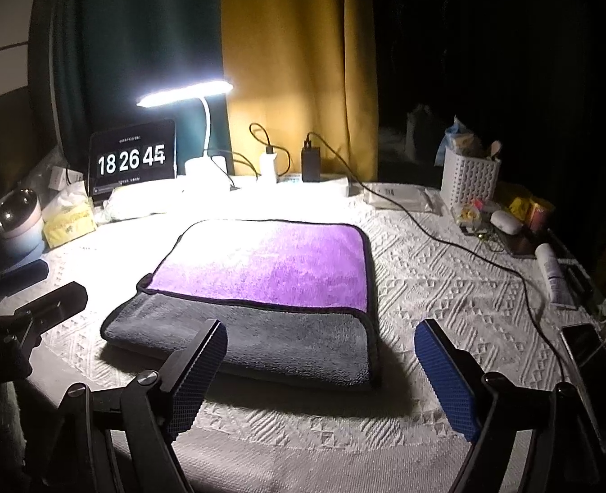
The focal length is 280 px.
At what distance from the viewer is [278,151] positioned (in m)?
0.592

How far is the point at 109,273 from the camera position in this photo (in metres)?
0.354

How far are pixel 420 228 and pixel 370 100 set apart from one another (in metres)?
0.279

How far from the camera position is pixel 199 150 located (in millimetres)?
595

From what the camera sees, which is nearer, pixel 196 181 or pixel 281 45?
pixel 281 45

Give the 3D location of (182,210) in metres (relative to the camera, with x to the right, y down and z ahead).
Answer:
(-0.243, -0.072, 0.518)

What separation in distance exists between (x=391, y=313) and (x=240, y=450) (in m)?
0.210

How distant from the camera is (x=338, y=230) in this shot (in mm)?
436

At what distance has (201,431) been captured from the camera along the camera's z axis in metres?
0.186

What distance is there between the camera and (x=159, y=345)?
23.4cm

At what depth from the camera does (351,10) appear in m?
0.350

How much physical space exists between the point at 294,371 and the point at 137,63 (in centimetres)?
74.7

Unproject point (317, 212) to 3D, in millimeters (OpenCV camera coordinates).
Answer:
(26, -60, 497)

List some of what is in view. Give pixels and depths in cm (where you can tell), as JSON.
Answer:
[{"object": "towel", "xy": [261, 293], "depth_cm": 32.3}, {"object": "white perforated basket", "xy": [468, 180], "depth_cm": 45.2}, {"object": "black cable", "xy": [459, 247]}]

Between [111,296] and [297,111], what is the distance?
47.8cm

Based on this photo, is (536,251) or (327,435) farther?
(536,251)

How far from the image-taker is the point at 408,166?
22.77 inches

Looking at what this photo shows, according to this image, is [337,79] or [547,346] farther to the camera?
[337,79]
